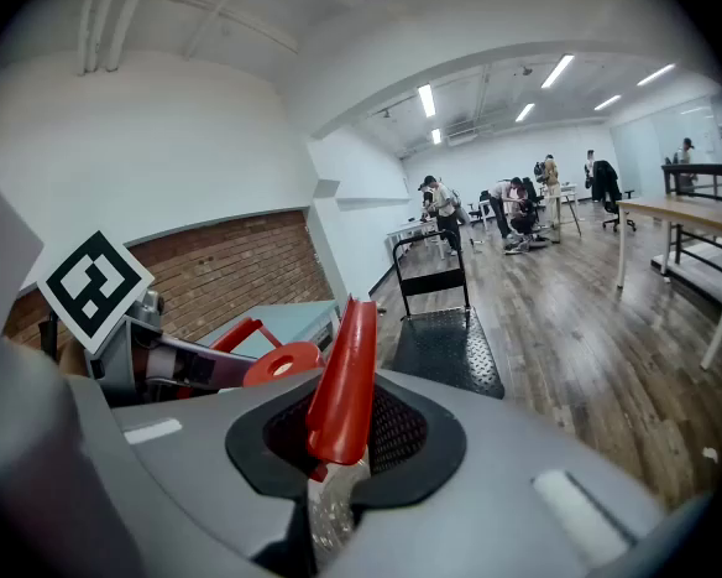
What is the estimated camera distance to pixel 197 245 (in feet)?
3.04

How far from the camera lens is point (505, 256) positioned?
2411 mm

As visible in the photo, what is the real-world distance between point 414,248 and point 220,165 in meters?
4.67

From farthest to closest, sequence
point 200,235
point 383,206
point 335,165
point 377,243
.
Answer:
point 383,206 → point 377,243 → point 335,165 → point 200,235

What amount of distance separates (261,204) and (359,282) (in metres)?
1.34

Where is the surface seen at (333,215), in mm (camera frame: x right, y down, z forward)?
(-300, -798, 1920)

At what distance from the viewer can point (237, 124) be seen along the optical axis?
1013mm

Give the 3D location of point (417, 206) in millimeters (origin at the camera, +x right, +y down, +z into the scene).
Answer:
(2002, -2881, 6040)

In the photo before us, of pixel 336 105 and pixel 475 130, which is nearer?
pixel 336 105

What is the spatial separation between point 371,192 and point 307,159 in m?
1.90

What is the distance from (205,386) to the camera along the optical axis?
106mm

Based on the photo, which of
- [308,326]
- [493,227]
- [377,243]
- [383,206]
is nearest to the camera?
[308,326]

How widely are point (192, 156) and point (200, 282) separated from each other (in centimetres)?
84.5

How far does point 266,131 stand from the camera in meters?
1.26

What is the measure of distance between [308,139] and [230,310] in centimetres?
172.5

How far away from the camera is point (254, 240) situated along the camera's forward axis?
1301mm

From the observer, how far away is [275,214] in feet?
4.90

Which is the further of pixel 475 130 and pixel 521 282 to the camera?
pixel 475 130

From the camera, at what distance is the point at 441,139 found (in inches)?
183.28

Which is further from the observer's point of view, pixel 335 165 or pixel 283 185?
pixel 335 165

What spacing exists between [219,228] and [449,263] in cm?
320.8

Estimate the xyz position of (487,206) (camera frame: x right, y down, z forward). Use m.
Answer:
(3.862, -2.435, 4.735)

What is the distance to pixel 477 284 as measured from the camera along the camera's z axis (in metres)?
2.03
